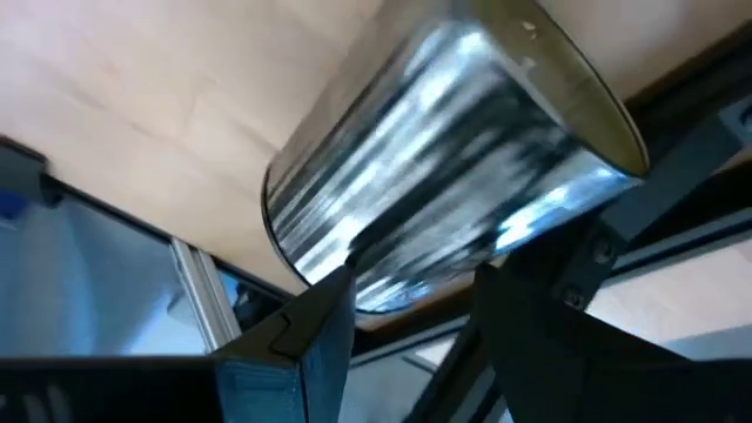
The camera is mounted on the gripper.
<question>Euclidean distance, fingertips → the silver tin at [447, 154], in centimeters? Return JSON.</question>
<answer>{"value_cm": 4.2}</answer>
